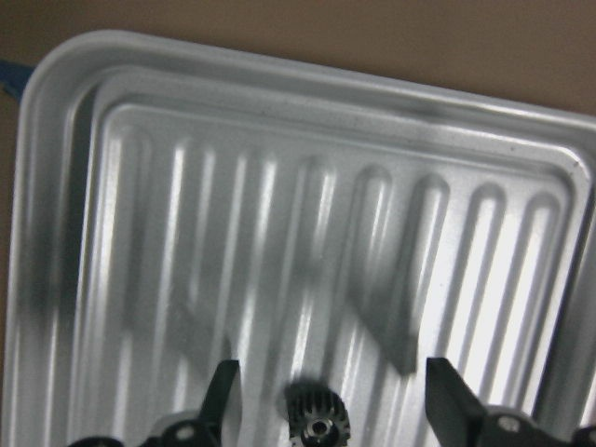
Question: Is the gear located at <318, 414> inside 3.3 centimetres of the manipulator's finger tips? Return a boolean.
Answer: True

